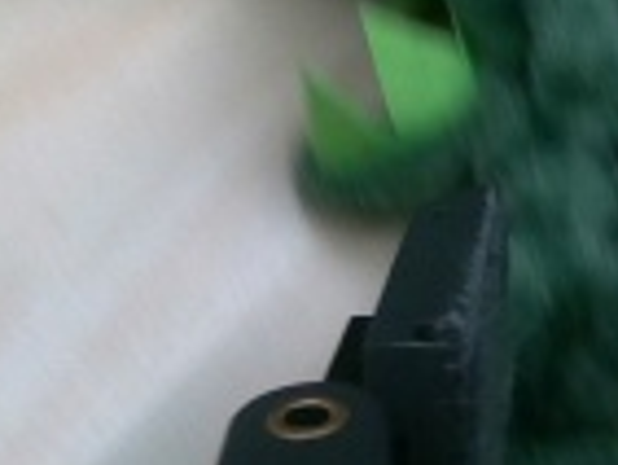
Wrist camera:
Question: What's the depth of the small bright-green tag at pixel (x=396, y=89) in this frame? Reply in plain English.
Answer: Its depth is about 160 mm.

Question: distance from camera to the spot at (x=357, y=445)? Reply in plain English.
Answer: Roughly 69 mm from the viewpoint.

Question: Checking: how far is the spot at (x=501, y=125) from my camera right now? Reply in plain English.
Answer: Approximately 147 mm.

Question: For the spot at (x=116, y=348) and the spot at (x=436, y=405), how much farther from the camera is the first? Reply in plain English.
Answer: Just about 89 mm.

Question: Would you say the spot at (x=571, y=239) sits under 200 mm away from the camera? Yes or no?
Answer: yes

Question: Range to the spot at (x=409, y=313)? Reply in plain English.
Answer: Looks like 79 mm.

